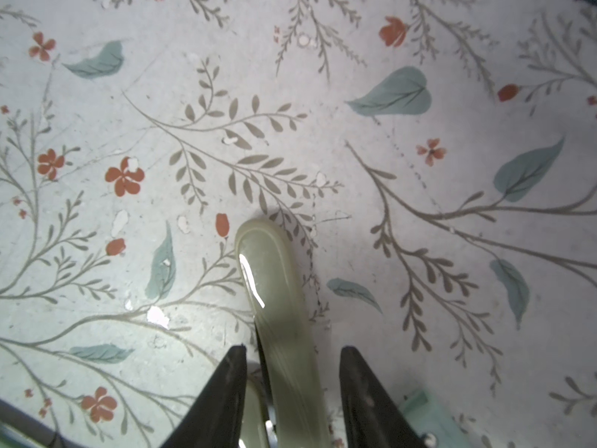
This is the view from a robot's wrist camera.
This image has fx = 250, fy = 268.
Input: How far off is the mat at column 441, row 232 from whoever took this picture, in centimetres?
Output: Approximately 10.7 cm.
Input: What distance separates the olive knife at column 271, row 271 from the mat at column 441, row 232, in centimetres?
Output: Approximately 7.3 cm.
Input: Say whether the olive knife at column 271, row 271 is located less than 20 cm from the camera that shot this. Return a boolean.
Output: True
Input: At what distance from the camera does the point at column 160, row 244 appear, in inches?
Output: Approximately 4.3 in.
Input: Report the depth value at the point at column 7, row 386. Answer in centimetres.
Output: Approximately 11.4 cm.
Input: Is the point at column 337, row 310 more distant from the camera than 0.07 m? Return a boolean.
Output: True
